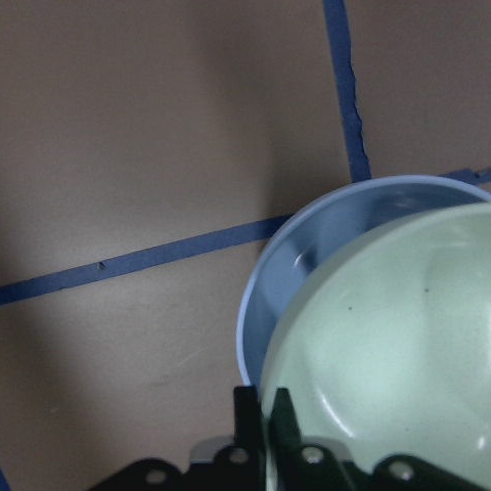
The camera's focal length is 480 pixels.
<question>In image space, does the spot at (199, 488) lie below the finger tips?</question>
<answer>yes</answer>
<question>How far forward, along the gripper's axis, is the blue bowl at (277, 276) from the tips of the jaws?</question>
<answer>about 0.09 m</answer>
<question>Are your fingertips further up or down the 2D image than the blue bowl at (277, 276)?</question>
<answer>down</answer>
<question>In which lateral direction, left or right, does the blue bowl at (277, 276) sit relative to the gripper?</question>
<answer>right</answer>
